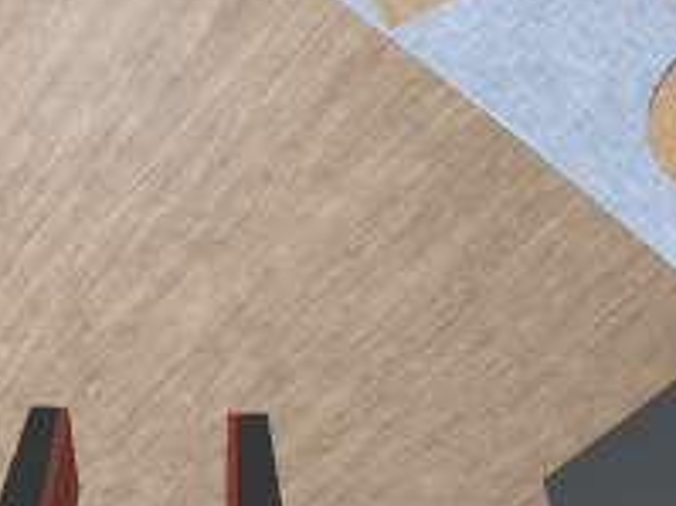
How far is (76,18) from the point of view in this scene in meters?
1.283

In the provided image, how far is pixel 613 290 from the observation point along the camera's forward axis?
65.45 inches

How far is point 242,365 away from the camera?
67.15 inches

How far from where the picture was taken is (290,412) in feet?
5.868

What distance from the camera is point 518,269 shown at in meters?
1.617

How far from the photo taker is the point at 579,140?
44.9cm
